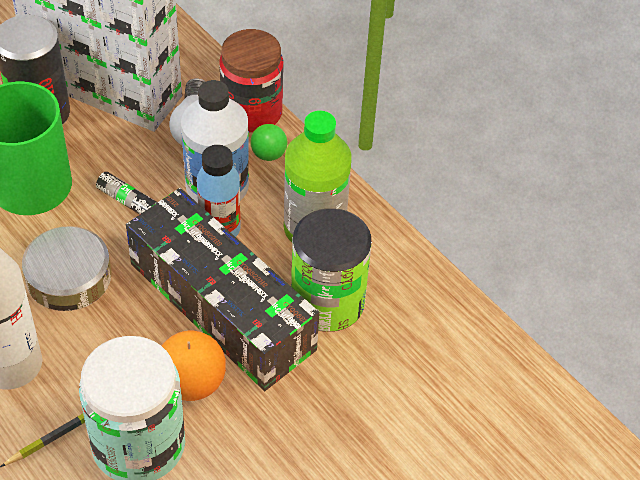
The camera depth at the can near column 33, row 56 is 1.34m.
Of the battery near column 124, row 193 and the jar near column 133, row 409, nearest the camera position is the jar.
The straight-line distance between the can near column 33, row 56 and the battery near column 124, row 193 is 0.17m.
The picture puts the surface at column 409, row 41 at a depth of 2.77m.
Of the pair the surface at column 377, row 23 and the surface at column 160, row 336, the one farther out is the surface at column 377, row 23.
The surface at column 377, row 23 lies at a distance from the surface at column 160, row 336 of about 1.16m.
